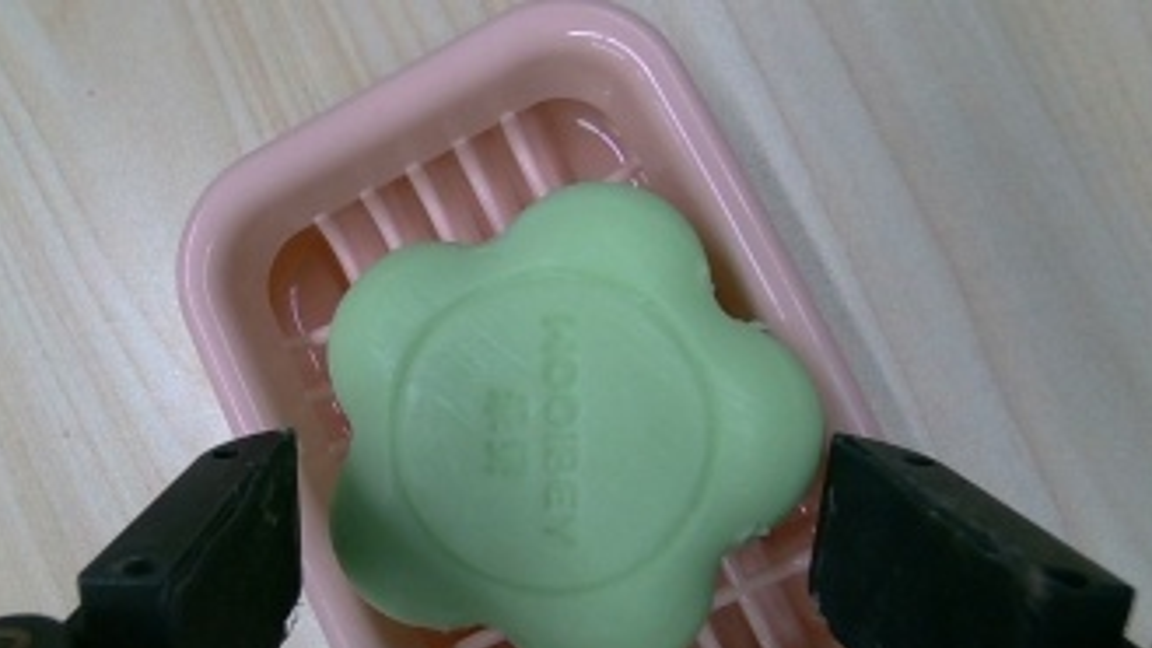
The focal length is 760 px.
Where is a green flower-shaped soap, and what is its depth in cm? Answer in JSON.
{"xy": [590, 418], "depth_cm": 9.0}
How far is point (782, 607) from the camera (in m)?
0.12
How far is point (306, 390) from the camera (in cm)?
12.0
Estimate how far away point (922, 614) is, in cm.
7.5
